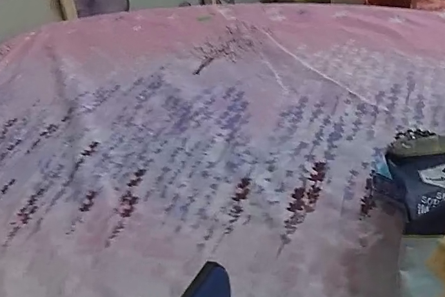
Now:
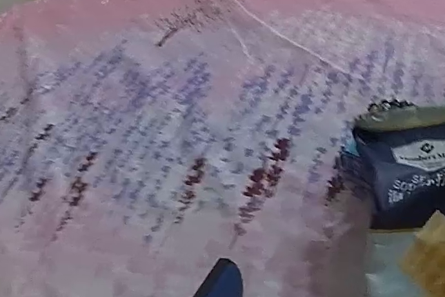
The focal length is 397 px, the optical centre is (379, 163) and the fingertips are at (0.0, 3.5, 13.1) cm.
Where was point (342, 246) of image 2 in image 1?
[374, 253]
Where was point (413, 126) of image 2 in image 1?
[435, 153]
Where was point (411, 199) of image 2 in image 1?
[436, 211]
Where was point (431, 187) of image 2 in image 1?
out of view
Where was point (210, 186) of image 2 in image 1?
[256, 202]
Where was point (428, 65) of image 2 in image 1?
out of view
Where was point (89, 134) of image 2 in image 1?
[136, 153]
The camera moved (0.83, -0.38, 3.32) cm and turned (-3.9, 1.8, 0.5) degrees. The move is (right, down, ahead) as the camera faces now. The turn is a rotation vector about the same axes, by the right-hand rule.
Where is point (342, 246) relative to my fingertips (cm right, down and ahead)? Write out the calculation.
Same point in image 1: (374, 253)
Lens distortion: too large to triangulate
Estimated depth ≈ 17.7 cm
Right of the camera = (x − centre x) × depth ÷ focal length = (342 − 379) × 17.7 ÷ 397 = -1.6 cm
Down from the camera = (y − centre y) × depth ÷ focal length = (246 − 163) × 17.7 ÷ 397 = 3.7 cm
Offset = (right, down, depth) − fingertips = (-1.6, 3.7, 17.7) − (0.0, 3.5, 13.1) = (-1.6, 0.2, 4.6) cm
Between the fingers? no
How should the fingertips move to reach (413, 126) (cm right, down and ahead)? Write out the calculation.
Same point in image 1: (435, 153)
Lens distortion: small
Corrected for the turn = (435, 153) rotated by (3.9, -1.8, -0.5) degrees = (422, 126)
Disparity in x = 422 − 413 = 9 px, too small to triangulate
Estimated depth ≈ 17.2 cm
Right of the camera = (x − centre x) × depth ÷ focal length = (413 − 379) × 17.2 ÷ 397 = 1.5 cm
Down from the camera = (y − centre y) × depth ÷ focal length = (126 − 163) × 17.2 ÷ 397 = -1.6 cm
Offset = (right, down, depth) − fingertips = (1.5, -1.6, 17.2) − (0.0, 3.5, 13.1) = (1.5, -5.1, 4.1) cm
Between the fingers? no
